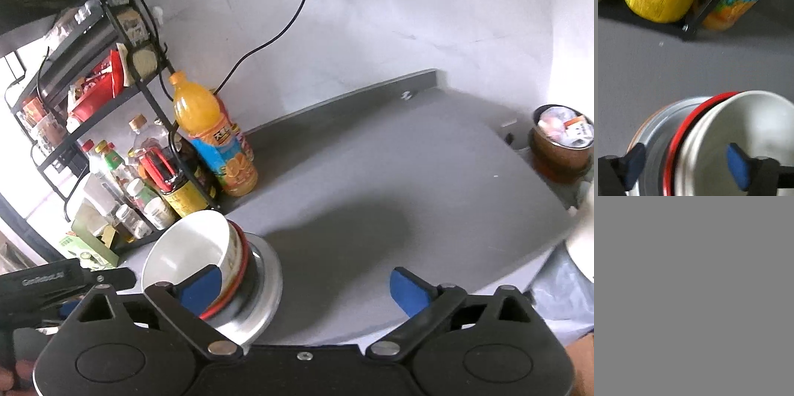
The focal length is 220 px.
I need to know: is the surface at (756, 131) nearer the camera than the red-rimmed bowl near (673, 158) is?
no
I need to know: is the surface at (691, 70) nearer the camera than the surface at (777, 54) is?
yes
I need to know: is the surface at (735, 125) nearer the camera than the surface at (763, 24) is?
yes
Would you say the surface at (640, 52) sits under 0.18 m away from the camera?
no
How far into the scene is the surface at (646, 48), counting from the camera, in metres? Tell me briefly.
In this image, the depth of the surface at (646, 48) is roughly 0.31 m.
